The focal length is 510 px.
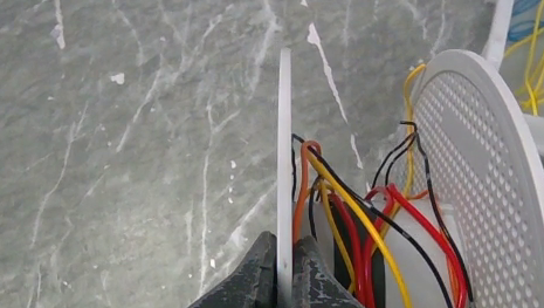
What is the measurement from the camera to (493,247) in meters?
0.14

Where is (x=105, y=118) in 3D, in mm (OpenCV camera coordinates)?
(-144, -30, 457)

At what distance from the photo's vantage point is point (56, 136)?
0.46 meters

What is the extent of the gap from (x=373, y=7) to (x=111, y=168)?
0.27m

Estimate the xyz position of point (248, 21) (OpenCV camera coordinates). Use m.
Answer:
(-0.020, -0.120, 0.471)

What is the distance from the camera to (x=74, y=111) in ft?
1.52

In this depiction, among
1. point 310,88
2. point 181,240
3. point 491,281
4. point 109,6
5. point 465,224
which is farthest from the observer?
point 109,6

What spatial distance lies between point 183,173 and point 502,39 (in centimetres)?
26.8

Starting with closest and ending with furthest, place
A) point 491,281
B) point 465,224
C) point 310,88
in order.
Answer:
point 491,281 < point 465,224 < point 310,88

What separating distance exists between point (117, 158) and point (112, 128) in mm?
29

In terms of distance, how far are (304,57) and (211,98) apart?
0.294ft

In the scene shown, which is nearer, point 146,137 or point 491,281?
point 491,281

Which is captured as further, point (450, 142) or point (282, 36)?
point (282, 36)

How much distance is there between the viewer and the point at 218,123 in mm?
441

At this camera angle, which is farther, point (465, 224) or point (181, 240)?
point (181, 240)

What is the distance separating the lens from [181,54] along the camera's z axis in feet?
1.54

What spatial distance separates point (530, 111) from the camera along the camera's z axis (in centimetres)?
40.3

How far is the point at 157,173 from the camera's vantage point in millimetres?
433

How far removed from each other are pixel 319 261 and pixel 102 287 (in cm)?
33.6

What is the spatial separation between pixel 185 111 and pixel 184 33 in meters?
0.08

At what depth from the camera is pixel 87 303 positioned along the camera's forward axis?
404mm

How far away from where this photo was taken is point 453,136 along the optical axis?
0.17m

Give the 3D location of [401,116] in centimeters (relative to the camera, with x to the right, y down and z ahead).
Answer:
(11.0, -3.1, 42.1)
